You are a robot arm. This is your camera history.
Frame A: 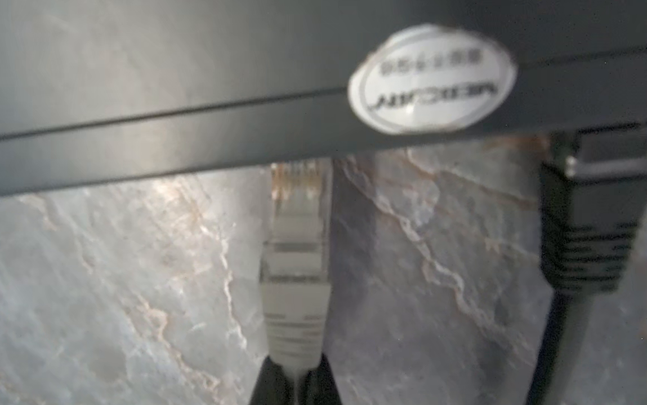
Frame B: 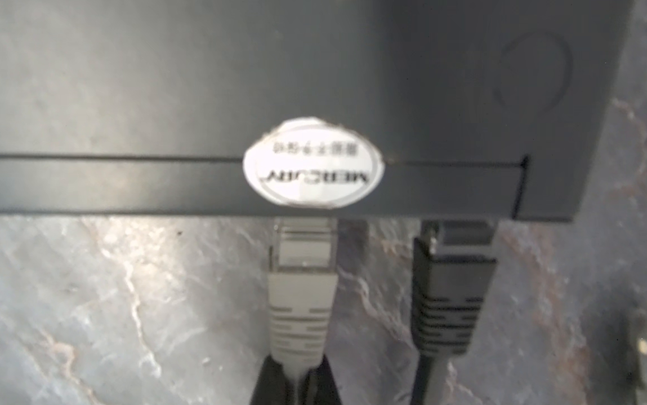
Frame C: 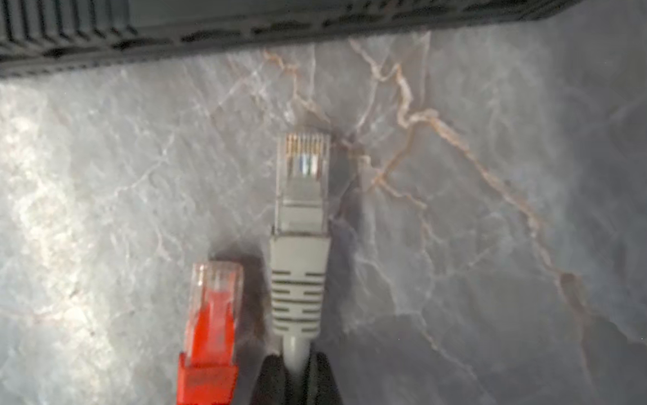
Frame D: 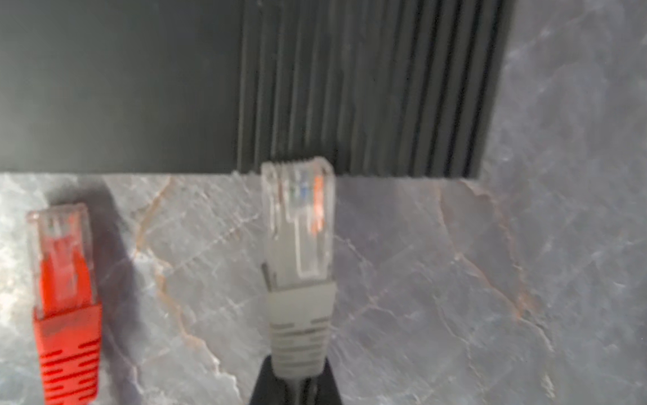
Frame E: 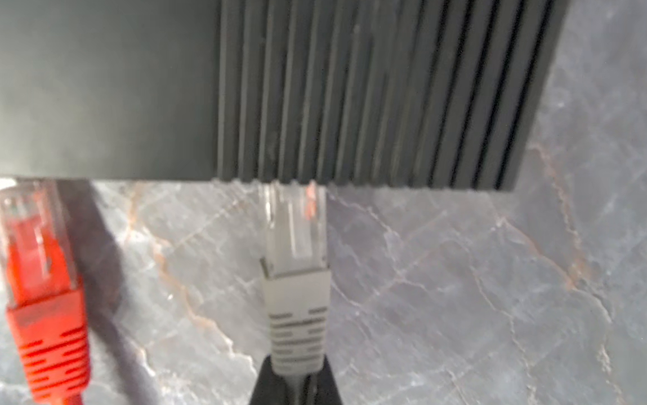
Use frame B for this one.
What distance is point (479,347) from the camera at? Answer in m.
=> 0.106 metres.
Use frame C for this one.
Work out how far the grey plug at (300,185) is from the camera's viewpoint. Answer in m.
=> 0.087 metres.
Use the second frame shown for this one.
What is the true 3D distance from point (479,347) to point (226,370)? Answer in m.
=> 0.065 metres.
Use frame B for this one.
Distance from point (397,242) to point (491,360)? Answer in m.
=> 0.044 metres.
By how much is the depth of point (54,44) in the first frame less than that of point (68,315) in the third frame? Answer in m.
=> 0.053 metres.
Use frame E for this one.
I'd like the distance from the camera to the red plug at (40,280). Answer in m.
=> 0.071 metres.
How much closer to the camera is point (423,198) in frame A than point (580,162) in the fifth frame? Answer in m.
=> 0.023 metres.
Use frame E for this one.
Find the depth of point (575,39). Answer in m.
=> 0.090 metres.
